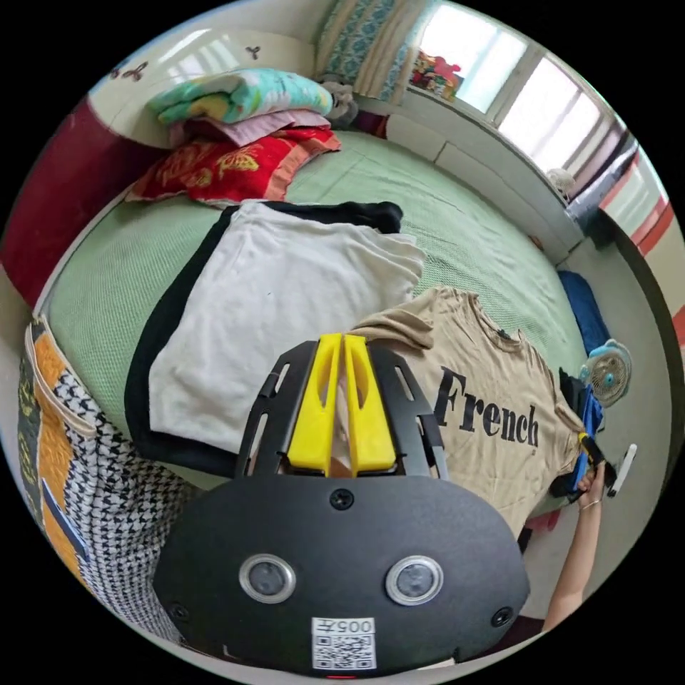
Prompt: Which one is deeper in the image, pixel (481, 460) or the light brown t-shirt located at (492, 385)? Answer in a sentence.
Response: As for the light brown t-shirt located at (492, 385) and pixel (481, 460), the farther away is the light brown t-shirt located at (492, 385).

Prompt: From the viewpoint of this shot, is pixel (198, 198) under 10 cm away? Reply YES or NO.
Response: NO.

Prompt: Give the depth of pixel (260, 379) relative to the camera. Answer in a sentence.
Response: In this image, the depth of pixel (260, 379) is roughly 19.2 cm.

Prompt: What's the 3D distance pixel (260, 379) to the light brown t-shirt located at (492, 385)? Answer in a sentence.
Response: Pixel (260, 379) and the light brown t-shirt located at (492, 385) are 42.3 cm apart.

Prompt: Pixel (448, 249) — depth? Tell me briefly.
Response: The range from the camera to pixel (448, 249) is 45.7 cm.

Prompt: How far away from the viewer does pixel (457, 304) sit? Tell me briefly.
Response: The camera sees pixel (457, 304) at a depth of 38.6 cm.

